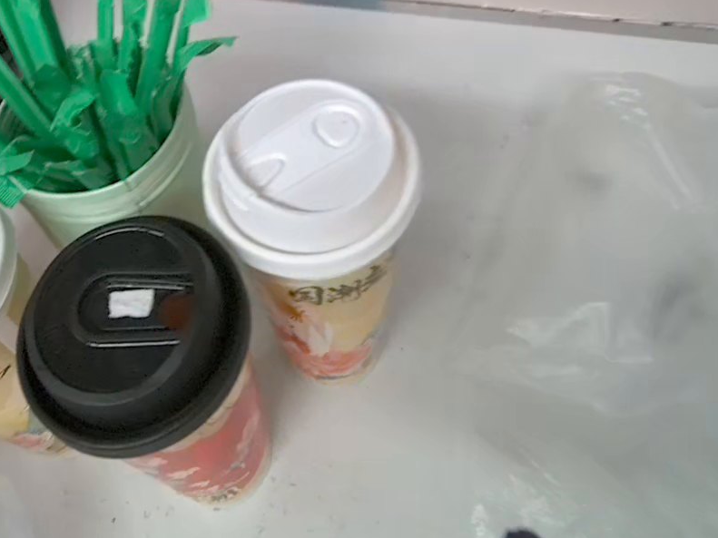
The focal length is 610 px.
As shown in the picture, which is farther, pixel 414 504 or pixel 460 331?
pixel 460 331

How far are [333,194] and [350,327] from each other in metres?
0.090

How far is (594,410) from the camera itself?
37.7 cm

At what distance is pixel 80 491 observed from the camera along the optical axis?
35.5 cm

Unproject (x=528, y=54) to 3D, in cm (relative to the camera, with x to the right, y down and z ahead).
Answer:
(13.0, -16.2, 51.5)

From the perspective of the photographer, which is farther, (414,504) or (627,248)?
(627,248)

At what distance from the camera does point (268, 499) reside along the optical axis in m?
0.357

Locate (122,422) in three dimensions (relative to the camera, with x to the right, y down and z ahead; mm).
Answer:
(-81, 48, 199)

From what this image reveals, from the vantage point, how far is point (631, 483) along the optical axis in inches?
14.23

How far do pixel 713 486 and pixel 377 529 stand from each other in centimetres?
16.9

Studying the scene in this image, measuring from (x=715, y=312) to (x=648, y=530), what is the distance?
0.124 metres

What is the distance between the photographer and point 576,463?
0.367 metres

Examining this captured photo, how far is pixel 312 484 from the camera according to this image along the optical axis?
0.362 meters

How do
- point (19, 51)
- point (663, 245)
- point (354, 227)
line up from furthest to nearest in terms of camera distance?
point (663, 245)
point (19, 51)
point (354, 227)

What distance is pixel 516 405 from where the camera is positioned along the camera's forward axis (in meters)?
0.383

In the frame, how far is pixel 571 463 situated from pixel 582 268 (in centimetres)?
11.7

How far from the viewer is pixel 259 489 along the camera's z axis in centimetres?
36.0

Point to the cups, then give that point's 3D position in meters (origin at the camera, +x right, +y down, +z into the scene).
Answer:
[132,326], at (-0.081, 0.019, 0.209)
